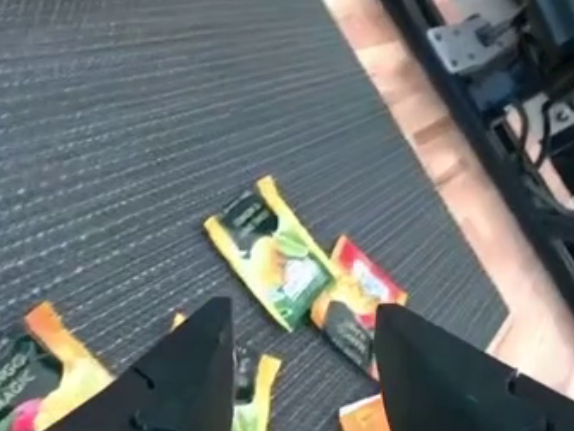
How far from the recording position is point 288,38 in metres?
0.430

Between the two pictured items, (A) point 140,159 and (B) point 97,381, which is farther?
(A) point 140,159

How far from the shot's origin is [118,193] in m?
0.272

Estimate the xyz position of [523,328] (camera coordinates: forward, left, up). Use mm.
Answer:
(486, -203, -97)

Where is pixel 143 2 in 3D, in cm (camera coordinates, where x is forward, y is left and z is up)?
(34.1, 8.8, 13.1)

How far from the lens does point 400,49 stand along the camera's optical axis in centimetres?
55.4

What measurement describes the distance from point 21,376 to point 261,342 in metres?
0.123

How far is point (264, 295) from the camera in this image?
0.302 metres

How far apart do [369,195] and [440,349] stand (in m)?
0.333

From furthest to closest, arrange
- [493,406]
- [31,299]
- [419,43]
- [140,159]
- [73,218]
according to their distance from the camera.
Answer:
[419,43] > [140,159] > [73,218] > [31,299] > [493,406]

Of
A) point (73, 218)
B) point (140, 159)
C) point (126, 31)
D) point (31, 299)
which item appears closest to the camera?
point (31, 299)

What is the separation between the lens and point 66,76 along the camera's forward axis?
28.0cm

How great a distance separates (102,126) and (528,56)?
1.374 feet

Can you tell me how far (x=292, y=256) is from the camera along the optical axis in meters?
0.328

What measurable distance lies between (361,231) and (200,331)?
308 millimetres

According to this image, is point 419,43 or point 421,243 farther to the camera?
point 419,43

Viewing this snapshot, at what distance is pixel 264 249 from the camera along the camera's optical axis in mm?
317

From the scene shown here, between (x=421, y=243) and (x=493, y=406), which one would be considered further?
(x=421, y=243)

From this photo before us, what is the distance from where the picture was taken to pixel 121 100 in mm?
298

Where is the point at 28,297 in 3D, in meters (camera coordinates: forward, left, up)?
(0.223, 0.106, -0.034)

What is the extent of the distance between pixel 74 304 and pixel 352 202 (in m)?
0.217

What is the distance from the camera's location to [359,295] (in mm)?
354
